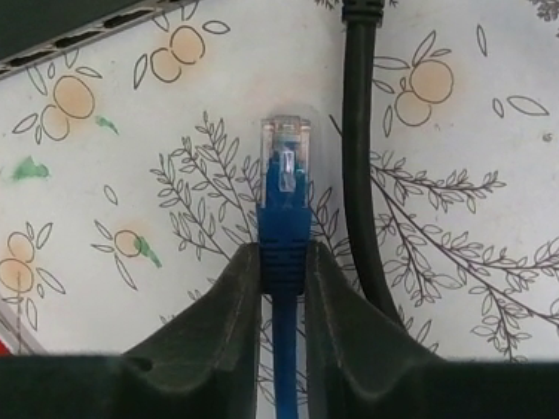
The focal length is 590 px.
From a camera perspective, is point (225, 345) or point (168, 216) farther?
point (168, 216)

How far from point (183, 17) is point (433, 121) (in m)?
0.067

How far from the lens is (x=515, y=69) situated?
128mm

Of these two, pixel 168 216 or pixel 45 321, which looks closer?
pixel 168 216

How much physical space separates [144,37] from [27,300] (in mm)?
91

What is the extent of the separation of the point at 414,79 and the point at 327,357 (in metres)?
0.078

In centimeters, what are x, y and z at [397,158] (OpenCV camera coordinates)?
(2.9, -1.2, 14.0)

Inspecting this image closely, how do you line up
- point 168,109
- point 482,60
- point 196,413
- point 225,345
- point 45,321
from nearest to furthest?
point 196,413, point 225,345, point 482,60, point 168,109, point 45,321

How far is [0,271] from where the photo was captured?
182 millimetres

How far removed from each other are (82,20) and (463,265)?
0.105m

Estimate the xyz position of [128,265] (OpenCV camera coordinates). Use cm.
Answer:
(-4.3, 1.6, 16.9)

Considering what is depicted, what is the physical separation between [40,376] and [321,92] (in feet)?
0.378

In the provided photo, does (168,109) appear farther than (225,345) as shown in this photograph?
Yes

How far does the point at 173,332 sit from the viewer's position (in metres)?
0.090

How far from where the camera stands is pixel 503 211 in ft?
0.451

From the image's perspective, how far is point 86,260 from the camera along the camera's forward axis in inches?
6.80

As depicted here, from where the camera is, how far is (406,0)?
0.425 feet

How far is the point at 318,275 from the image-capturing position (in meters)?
0.117

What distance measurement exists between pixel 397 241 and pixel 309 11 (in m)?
0.060

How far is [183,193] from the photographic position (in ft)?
0.519

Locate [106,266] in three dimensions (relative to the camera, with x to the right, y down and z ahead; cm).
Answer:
(-5.0, 1.7, 17.2)

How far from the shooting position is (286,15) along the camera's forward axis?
138 mm

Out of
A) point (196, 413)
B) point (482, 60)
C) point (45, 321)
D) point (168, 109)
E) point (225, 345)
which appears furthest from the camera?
point (45, 321)
